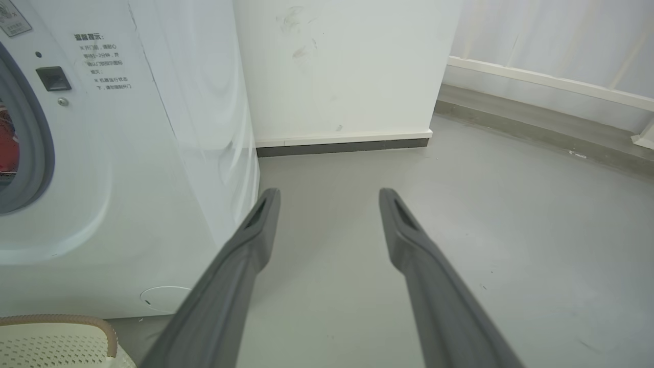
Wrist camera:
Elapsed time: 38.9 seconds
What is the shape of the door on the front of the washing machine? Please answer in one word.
Round
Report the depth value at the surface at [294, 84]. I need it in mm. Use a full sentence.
The depth of the surface at [294, 84] is 853 mm.
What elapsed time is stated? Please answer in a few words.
38.9 seconds
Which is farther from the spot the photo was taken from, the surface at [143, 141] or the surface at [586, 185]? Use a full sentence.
Out of the surface at [143, 141] and the surface at [586, 185], the one further from the camera is the surface at [586, 185].
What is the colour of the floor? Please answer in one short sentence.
The floor is grey.
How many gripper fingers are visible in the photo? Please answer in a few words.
Two gripper fingers.
